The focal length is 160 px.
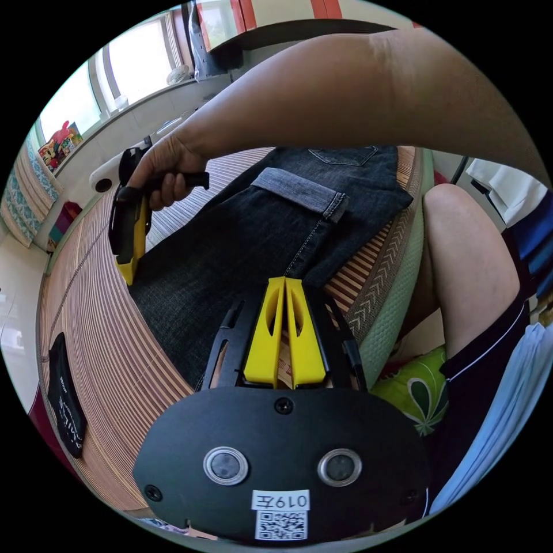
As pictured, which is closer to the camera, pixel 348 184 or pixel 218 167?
pixel 348 184

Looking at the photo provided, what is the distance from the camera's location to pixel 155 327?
0.19 meters

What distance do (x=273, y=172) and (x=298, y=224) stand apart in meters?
0.15

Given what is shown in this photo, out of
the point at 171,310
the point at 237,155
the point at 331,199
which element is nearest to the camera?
the point at 171,310

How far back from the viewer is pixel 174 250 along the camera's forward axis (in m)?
0.24

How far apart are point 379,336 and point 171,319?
31.9 centimetres

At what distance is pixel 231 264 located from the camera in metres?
0.24

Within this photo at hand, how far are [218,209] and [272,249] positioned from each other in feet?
0.48

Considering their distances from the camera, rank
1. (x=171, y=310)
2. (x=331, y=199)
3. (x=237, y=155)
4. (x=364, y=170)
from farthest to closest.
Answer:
(x=237, y=155)
(x=364, y=170)
(x=331, y=199)
(x=171, y=310)

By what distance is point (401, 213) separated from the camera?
0.28 meters

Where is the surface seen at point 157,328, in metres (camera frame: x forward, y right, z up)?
(0.192, -0.182, -0.072)

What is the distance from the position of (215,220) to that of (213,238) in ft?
0.14

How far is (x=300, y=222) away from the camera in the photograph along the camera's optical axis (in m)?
0.26

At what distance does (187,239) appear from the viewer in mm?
254

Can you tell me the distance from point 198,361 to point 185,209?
33.9 centimetres

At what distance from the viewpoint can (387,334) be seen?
0.22 metres

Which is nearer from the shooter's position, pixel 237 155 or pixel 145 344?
pixel 145 344

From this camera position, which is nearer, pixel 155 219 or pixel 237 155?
pixel 155 219

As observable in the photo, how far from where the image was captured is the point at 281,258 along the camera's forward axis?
9.44 inches

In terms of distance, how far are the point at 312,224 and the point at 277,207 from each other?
0.244 feet

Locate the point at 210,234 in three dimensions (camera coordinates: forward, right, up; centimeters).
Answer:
(26.0, -12.2, 7.7)

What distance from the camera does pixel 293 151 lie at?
1.270 ft

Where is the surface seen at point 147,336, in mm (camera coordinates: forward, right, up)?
(212, -230, -99)
